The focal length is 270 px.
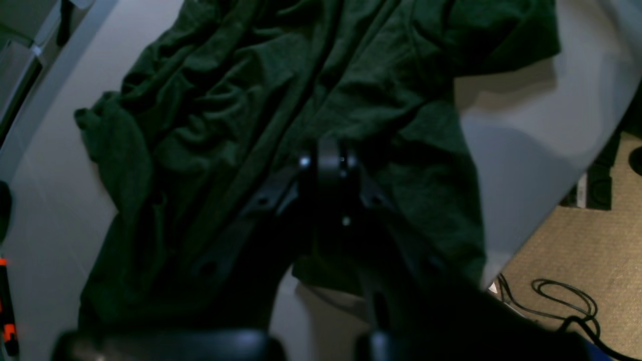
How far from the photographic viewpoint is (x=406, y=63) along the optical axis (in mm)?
198

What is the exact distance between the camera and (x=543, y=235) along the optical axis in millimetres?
705

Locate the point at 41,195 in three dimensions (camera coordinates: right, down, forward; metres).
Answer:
(-0.387, 0.017, 0.364)

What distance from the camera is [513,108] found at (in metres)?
0.188

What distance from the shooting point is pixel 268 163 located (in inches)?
9.26

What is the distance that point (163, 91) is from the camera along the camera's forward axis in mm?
294

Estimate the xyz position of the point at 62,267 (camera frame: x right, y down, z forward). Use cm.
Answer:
(-31.6, 10.2, 32.2)

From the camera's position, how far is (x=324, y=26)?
24.4cm

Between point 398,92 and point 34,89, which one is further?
point 34,89

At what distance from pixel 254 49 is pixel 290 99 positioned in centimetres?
7.8

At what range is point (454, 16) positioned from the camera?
19.0cm

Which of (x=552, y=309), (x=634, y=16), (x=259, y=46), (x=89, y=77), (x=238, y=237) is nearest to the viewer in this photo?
(x=238, y=237)

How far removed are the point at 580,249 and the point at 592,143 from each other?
0.714 m

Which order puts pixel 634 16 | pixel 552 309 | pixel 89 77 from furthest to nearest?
pixel 552 309
pixel 89 77
pixel 634 16

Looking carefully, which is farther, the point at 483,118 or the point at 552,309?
the point at 552,309

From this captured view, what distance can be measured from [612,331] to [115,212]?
1.024m

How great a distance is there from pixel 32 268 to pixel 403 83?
19.37 inches

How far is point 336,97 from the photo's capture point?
21.9 centimetres

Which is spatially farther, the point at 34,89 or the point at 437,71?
the point at 34,89

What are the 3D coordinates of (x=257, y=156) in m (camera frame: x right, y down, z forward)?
(-0.061, -0.024, 0.239)

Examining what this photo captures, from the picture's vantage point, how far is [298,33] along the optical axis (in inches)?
10.28

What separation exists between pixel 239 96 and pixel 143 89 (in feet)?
0.401

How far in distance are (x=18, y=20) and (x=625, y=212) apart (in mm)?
1300
